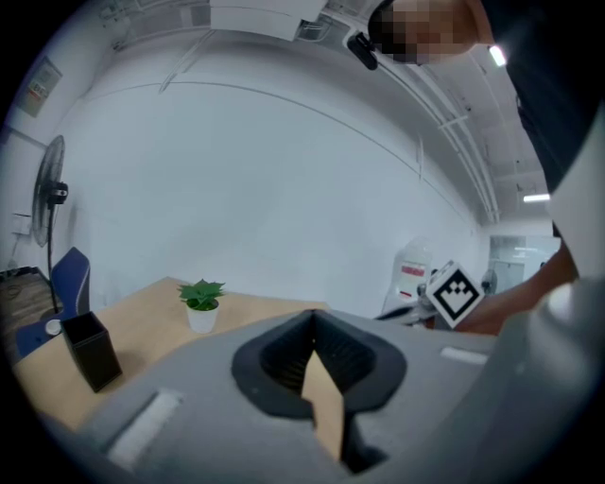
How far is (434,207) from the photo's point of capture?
1384 millimetres

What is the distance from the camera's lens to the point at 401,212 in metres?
1.16

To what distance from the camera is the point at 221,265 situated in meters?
0.72

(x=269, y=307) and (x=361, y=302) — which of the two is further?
(x=361, y=302)

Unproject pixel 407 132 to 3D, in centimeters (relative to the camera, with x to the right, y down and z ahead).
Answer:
(123.9, -132.0, 128.0)

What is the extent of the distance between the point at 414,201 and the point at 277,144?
1378mm

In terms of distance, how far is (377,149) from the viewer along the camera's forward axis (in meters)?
1.07

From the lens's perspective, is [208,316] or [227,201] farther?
[227,201]

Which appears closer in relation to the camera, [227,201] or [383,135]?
[227,201]

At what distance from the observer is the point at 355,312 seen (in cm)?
102.1

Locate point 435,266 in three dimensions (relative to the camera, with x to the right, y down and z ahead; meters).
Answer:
(1.603, 0.322, 1.412)

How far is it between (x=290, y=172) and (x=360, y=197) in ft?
1.77

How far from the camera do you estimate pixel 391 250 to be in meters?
1.13

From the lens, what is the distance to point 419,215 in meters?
1.26

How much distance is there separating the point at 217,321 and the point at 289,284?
1.549 ft

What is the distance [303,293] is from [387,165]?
4.188 feet

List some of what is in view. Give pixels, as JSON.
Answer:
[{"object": "pen holder", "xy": [89, 350]}]

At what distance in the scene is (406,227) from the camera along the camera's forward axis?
118.6 cm
